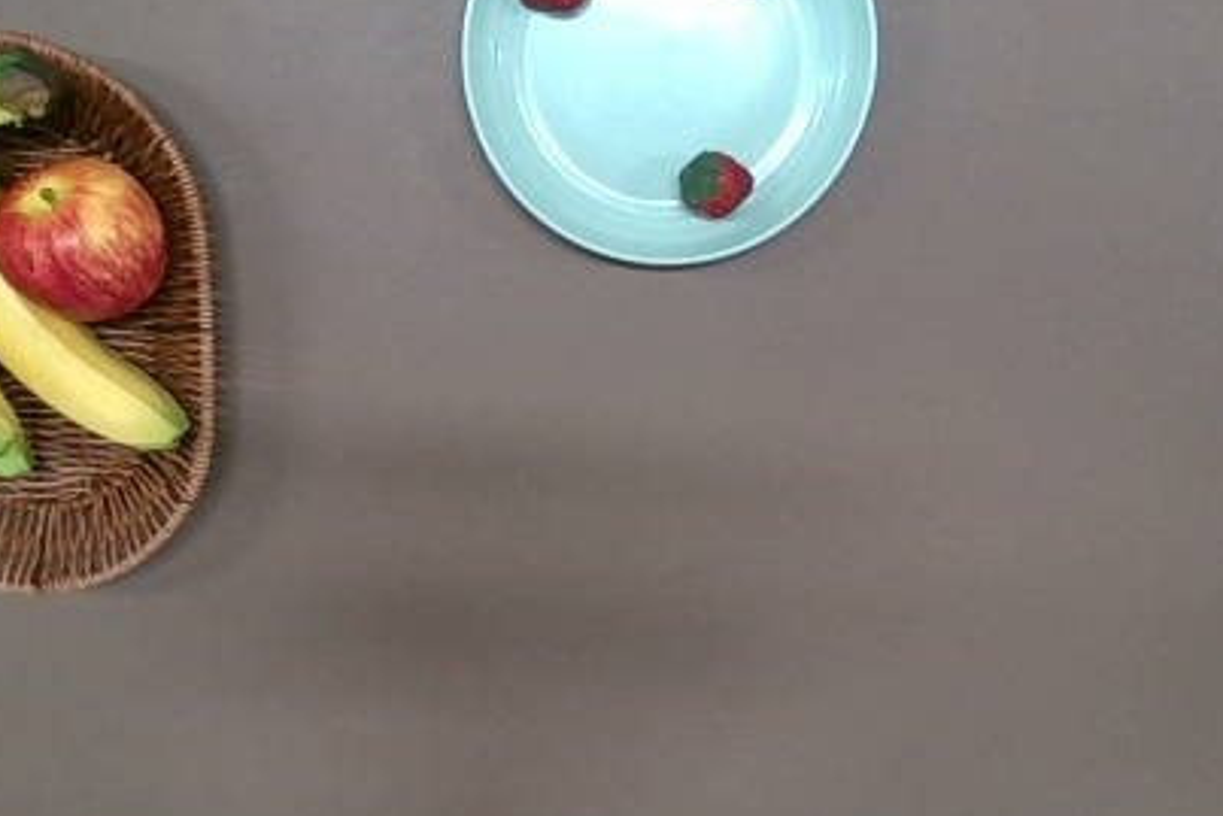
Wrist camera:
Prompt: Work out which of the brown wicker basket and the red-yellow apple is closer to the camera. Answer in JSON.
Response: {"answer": "red-yellow apple"}

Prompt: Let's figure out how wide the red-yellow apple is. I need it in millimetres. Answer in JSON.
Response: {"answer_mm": 78}

